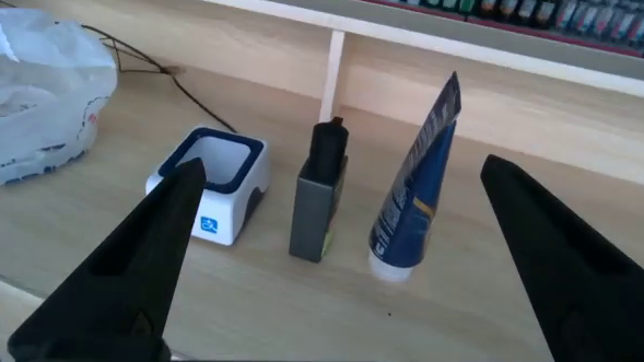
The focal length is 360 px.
So how far away from us is the surface at (396, 289) in this picture? No need to be exact. Answer: ~33 cm
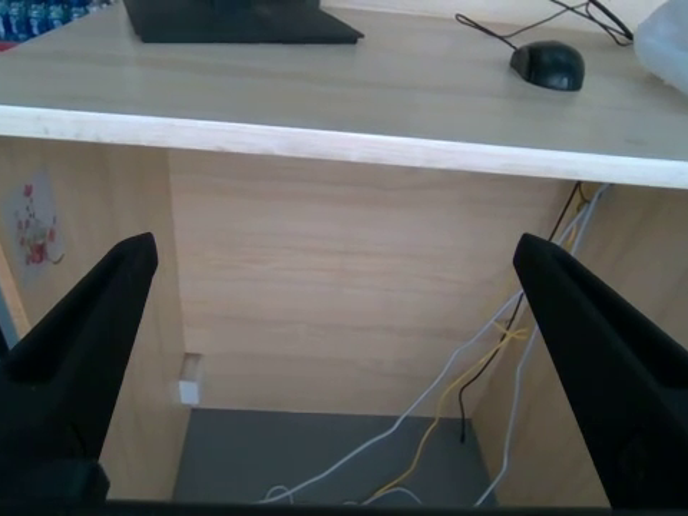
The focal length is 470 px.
So how far away from us is the surface at (526, 195) in this picture? No need to be exact. Answer: ~88 cm
